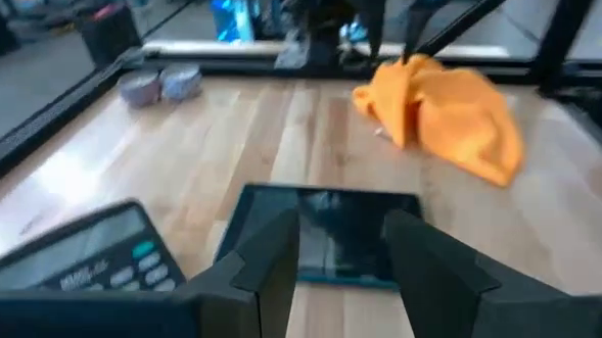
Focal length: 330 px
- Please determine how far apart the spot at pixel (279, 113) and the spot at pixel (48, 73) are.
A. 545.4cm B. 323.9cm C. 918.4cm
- B. 323.9cm
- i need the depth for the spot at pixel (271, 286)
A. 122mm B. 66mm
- B. 66mm
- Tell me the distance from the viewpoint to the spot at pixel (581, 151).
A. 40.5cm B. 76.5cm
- A. 40.5cm
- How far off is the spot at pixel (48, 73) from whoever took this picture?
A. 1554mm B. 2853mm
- B. 2853mm
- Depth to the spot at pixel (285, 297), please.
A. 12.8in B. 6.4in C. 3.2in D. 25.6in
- C. 3.2in
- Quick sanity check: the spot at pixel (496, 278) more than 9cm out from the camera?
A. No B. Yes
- A. No
